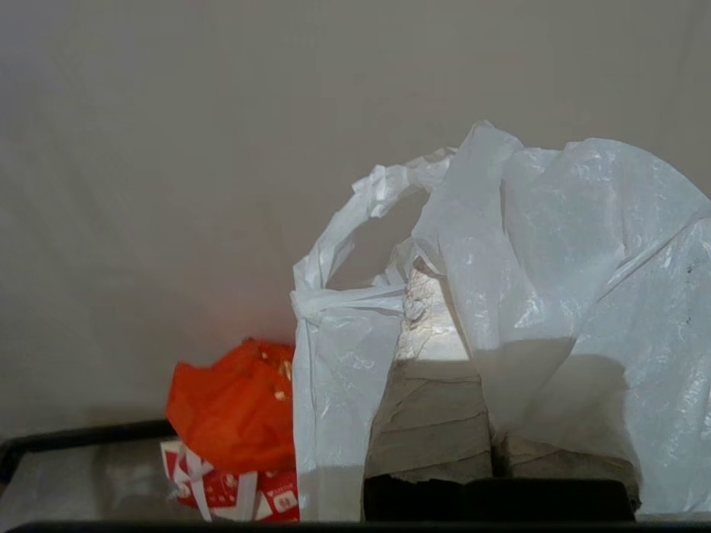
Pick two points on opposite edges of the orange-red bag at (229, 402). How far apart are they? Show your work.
Real size ≈ 17.5 cm
Endpoints: (229, 352), (230, 472)
Size in the image = √((230 - 229)² + (472 - 352)²) = 120 px
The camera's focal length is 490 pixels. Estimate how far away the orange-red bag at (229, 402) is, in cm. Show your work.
Depth = focal length × real size / size in the image = 490 × 17.5 / 120 = 71.5 cm
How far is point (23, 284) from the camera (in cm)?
69.9
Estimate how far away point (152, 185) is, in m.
0.612
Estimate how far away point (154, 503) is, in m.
0.884
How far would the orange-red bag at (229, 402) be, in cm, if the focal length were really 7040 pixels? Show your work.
Depth = focal length × real size / size in the image = 7040 × 17.5 / 120 = 1026.7 cm
